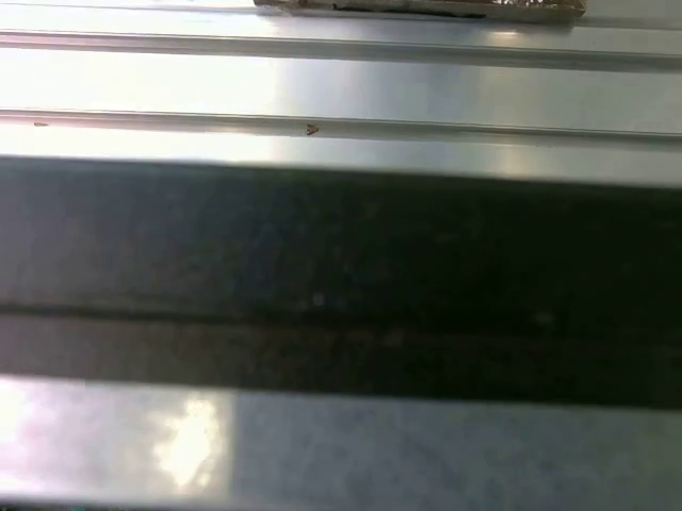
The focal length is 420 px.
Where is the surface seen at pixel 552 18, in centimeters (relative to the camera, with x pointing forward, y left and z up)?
(20.3, -10.4, 11.7)

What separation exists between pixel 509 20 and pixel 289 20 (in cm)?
10.8

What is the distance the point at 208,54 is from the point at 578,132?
7.25 inches

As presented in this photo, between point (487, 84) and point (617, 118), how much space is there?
0.065m

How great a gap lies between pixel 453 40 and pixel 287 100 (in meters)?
0.086

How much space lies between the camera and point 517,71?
8.14 inches

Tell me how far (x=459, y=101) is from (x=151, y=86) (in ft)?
0.495

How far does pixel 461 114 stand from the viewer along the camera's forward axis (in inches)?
8.01

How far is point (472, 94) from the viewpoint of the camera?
0.205 metres

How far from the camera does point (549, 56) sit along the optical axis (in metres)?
0.206

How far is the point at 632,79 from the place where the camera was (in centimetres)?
20.5

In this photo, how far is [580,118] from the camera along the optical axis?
20.3cm

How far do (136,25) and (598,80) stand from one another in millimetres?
228

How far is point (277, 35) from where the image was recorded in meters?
0.206

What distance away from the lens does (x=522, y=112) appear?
204mm

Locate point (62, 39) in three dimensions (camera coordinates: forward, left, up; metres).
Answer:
(0.208, 0.137, 0.110)

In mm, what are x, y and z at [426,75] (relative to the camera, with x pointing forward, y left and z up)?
(206, -43, 91)

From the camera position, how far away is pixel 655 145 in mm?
203
